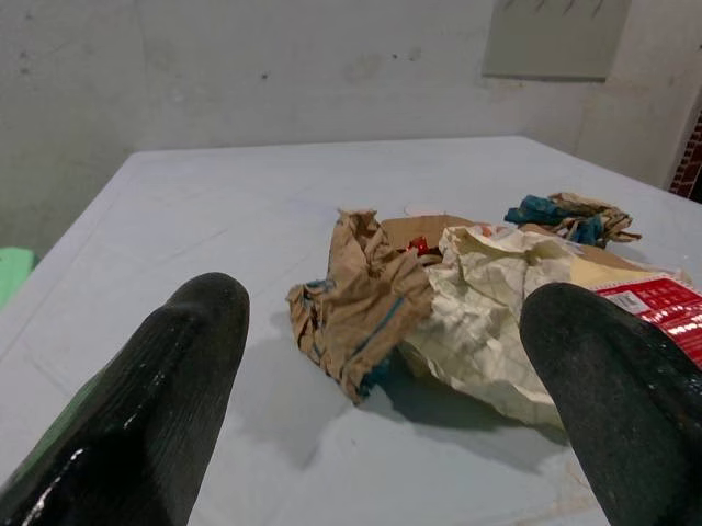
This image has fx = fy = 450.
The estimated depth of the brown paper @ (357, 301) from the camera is 8.4 in.
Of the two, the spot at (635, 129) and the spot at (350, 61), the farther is the spot at (635, 129).
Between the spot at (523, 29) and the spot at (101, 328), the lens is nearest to the spot at (101, 328).
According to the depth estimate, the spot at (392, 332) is 8.0 in from the camera.
